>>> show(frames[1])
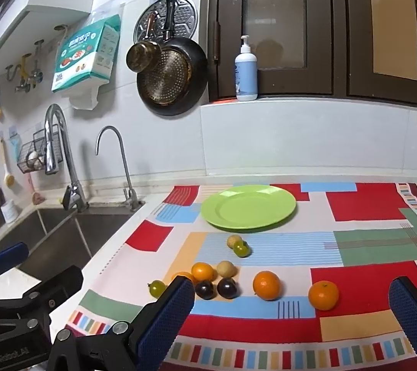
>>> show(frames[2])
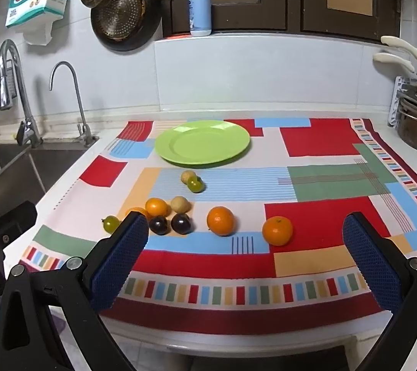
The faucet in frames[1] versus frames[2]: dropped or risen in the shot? Dropped.
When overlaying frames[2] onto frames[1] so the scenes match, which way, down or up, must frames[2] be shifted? Down.
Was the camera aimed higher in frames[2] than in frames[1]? No.
